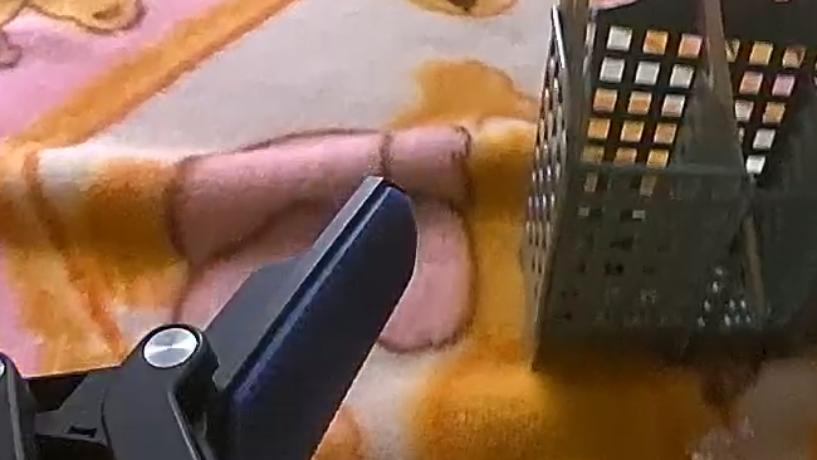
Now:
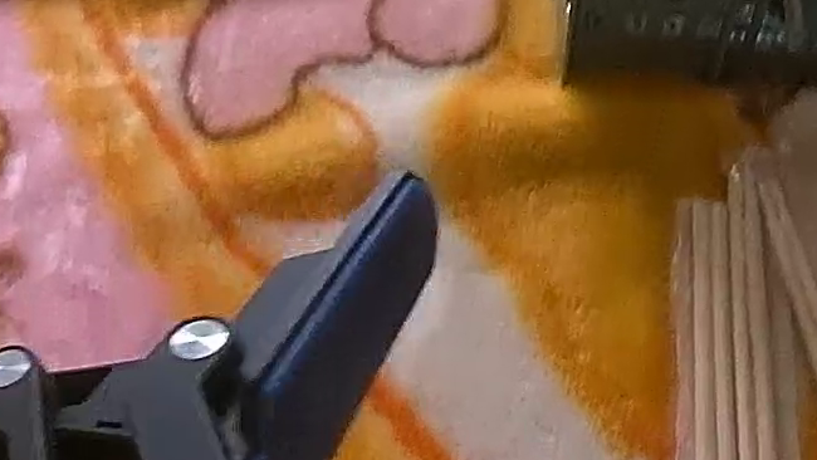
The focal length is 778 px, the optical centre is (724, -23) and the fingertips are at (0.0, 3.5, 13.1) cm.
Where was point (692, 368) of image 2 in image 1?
out of view
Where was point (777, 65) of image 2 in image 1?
[741, 341]
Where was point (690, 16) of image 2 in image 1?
[658, 300]
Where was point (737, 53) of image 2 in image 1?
[701, 336]
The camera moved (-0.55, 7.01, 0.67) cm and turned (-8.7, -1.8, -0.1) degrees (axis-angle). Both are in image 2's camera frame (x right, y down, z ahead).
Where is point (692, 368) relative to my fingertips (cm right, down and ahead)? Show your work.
Same point in image 1: out of view, so can't triangulate
Depth ≈ 20.3 cm
Right of the camera ≈ -0.9 cm
Down from the camera ≈ 11.2 cm
Offset = (right, down, depth) - fingertips = (-0.9, 11.2, 20.3) - (0.0, 3.5, 13.1) = (-0.9, 7.7, 7.2) cm
Would closing now pinch that exact spot? no
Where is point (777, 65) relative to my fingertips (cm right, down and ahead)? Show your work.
Same point in image 1: (741, 341)
Lens distortion: too large to triangulate
Depth ≈ 31.0 cm
Right of the camera = (x - centre x) · depth / focal length = (777 - 724) · 31.0 / 778 = 2.1 cm
Down from the camera = (y - centre y) · depth / focal length = (65 - (-23)) · 31.0 / 778 = 3.5 cm
Offset = (right, down, depth) - fingertips = (2.1, 3.5, 31.0) - (0.0, 3.5, 13.1) = (2.1, 0.0, 17.9) cm
Would closing now pinch that exact spot? no
